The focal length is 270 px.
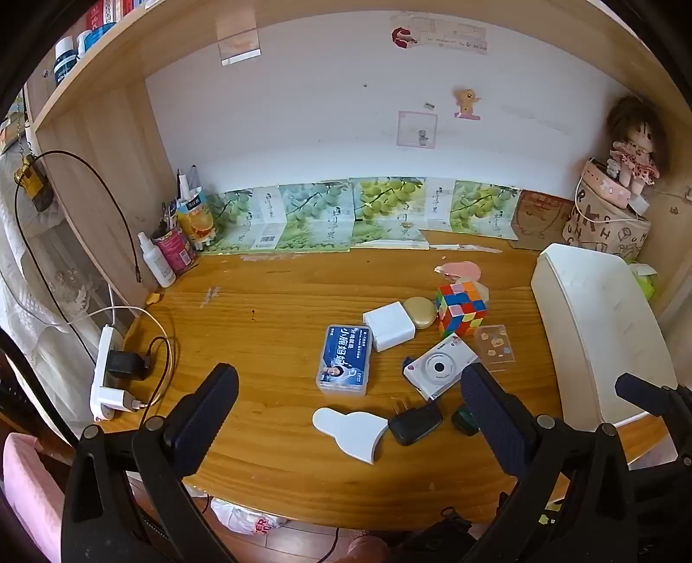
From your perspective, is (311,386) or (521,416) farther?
(311,386)

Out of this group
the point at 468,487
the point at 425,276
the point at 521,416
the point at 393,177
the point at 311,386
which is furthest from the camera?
the point at 393,177

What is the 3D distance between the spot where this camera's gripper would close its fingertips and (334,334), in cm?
20.9

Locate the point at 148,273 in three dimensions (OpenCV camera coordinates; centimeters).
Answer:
(-41.9, -3.3, 44.6)

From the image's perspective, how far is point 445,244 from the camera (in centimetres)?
49.2

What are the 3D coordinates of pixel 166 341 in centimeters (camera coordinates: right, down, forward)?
(-31.3, 9.0, 37.9)

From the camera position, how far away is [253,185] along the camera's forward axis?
0.522 meters

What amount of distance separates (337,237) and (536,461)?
0.513 meters

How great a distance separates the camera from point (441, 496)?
8.43 inches

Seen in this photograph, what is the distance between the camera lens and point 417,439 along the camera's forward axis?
251 mm

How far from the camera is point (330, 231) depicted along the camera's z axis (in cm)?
55.0

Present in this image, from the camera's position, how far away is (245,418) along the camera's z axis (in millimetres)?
297

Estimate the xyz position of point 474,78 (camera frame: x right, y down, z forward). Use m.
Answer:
(0.221, -0.365, 0.312)

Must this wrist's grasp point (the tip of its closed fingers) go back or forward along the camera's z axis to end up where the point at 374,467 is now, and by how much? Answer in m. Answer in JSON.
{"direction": "forward", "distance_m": 0.119}

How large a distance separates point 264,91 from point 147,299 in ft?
1.565

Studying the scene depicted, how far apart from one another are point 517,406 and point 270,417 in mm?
300

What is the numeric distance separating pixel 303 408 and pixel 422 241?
14.56 inches

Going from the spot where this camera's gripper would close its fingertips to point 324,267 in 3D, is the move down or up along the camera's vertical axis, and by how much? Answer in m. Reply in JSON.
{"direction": "up", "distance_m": 0.073}

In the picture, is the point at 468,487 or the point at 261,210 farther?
the point at 261,210

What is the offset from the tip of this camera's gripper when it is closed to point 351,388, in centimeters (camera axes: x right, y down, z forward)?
(0.5, 7.9, 15.9)

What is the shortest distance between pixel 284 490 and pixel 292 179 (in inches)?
20.95

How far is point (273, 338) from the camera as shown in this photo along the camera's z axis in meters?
0.381

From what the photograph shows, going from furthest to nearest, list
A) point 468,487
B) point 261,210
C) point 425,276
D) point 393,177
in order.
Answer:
point 261,210 > point 393,177 > point 425,276 > point 468,487

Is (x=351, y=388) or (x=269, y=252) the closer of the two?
(x=351, y=388)

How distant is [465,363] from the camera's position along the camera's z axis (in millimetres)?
304

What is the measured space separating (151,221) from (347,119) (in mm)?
445

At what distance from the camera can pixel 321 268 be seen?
0.474m
